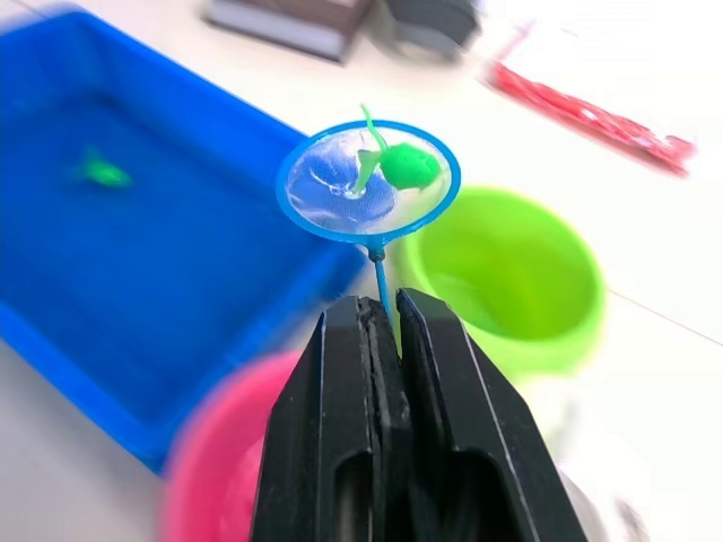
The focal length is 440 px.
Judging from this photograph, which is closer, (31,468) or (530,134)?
(31,468)

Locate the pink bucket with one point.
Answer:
(232,473)

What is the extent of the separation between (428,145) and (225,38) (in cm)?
35.7

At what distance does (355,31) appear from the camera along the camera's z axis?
18.87 inches

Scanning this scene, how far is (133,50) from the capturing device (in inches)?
11.89

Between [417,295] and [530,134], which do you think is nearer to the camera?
[417,295]

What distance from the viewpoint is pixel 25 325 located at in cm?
19.4

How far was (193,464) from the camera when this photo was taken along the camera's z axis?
0.166 metres

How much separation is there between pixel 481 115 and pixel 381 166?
304mm

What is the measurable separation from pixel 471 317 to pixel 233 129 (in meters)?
0.201

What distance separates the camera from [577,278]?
0.242 m

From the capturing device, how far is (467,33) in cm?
49.7

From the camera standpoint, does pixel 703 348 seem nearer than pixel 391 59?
Yes

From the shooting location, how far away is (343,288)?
26.8cm

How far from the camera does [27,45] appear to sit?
306 mm

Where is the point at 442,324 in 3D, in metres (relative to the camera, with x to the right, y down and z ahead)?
(0.013, 0.009, 0.074)

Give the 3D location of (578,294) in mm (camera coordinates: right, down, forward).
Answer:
(118, 14, 239)

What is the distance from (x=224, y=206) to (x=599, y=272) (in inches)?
9.21
